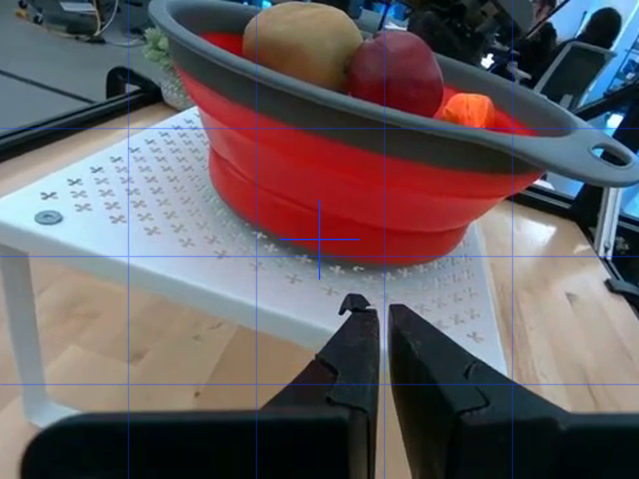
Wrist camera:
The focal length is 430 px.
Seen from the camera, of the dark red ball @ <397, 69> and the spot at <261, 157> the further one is the dark red ball @ <397, 69>.
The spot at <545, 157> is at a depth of thirteen centimetres.
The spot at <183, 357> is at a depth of thirty-one centimetres.
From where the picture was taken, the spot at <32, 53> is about three hundred forty-eight centimetres away.
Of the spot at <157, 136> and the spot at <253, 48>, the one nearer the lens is the spot at <253, 48>.
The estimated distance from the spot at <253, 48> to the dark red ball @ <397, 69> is nine centimetres.
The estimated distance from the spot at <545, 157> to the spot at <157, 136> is twenty-three centimetres.
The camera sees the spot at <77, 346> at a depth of thirty centimetres.
